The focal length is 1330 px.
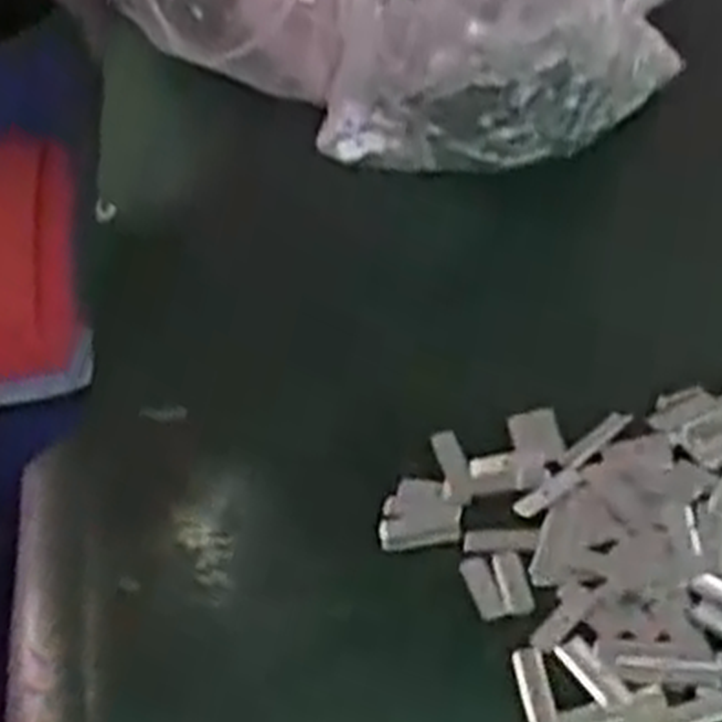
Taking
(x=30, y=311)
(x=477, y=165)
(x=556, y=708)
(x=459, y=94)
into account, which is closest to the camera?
(x=556, y=708)

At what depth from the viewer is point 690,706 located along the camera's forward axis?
35.8cm

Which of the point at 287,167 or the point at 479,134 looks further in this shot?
the point at 287,167

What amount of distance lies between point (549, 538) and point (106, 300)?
213 millimetres

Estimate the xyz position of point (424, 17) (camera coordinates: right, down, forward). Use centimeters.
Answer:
(2.5, -12.9, 51.1)

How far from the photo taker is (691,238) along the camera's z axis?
1.861ft

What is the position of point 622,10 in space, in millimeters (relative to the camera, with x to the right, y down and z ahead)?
(98, -130, 500)

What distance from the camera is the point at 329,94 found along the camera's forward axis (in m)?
0.578

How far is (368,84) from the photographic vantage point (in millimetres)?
541

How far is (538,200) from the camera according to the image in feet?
1.998

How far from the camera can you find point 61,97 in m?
0.906

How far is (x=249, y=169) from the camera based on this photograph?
64.4cm

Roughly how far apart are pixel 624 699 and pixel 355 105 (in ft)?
0.955

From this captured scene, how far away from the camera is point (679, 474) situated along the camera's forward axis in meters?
0.425

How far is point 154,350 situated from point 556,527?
17.2 cm

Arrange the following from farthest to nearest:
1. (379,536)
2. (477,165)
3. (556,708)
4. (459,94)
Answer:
1. (477,165)
2. (459,94)
3. (379,536)
4. (556,708)

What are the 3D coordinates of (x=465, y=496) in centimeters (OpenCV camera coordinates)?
(3.4, 4.4, 42.9)

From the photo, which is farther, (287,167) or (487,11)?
(287,167)

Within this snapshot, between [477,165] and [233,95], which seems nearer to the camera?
[477,165]

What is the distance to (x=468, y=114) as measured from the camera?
1.660 feet

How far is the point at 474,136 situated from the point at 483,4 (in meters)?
0.049

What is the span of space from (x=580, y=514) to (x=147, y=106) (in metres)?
0.356

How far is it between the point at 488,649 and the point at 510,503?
5.7 cm
